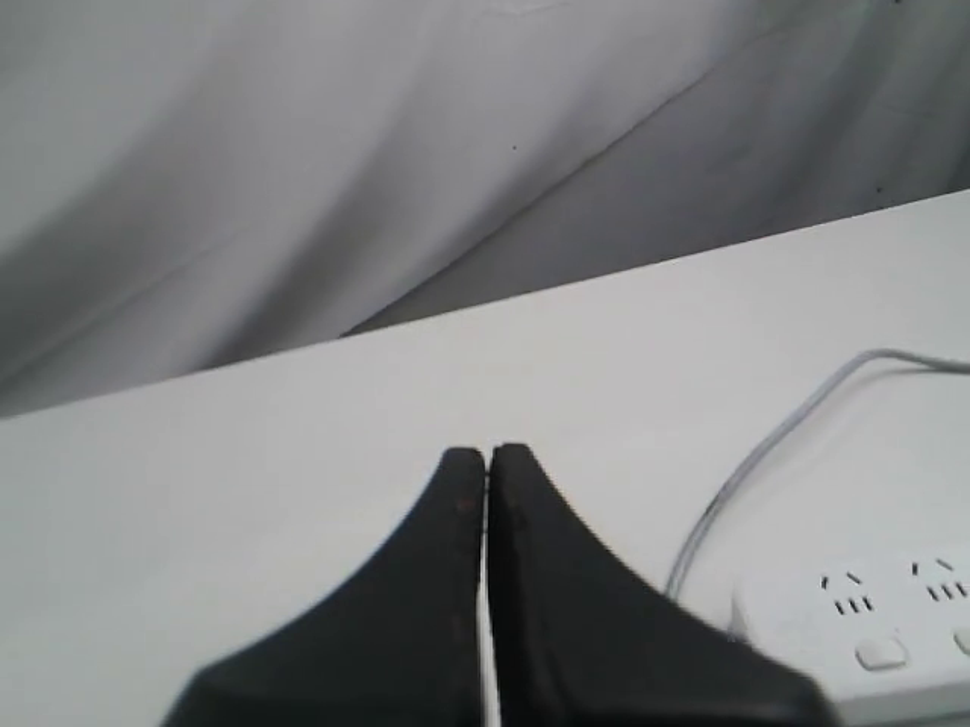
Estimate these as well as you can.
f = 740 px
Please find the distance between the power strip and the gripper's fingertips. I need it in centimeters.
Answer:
28.4
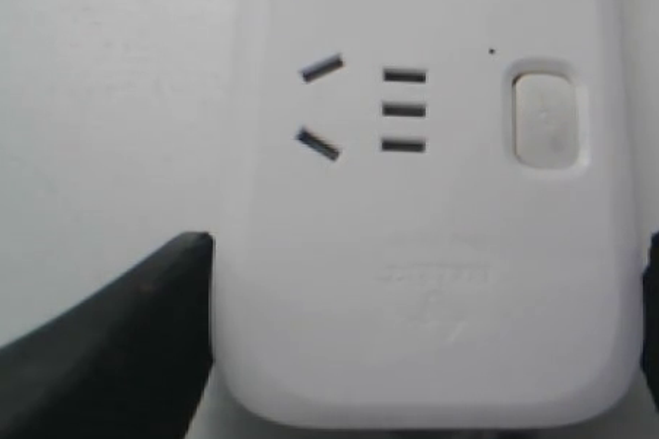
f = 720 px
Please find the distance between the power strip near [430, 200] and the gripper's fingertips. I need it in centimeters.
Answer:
2.1
